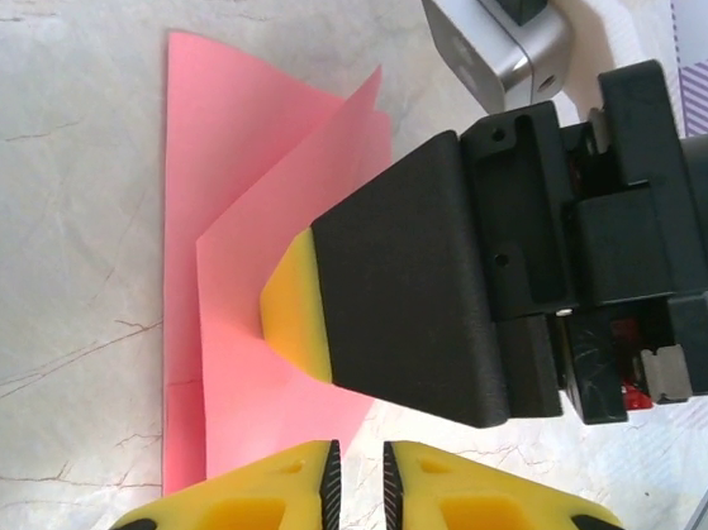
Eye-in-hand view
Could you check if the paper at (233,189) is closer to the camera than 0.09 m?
nope
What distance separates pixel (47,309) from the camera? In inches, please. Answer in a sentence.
The distance between the lens and pixel (47,309) is 4.6 in.
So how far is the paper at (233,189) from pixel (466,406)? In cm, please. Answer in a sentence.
The actual distance between the paper at (233,189) and pixel (466,406) is close to 9.8 cm.
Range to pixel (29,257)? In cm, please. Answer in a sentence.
Pixel (29,257) appears at a camera distance of 11.6 cm.
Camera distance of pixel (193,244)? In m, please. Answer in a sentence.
The camera is separated from pixel (193,244) by 0.143 m.
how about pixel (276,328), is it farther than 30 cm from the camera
nope
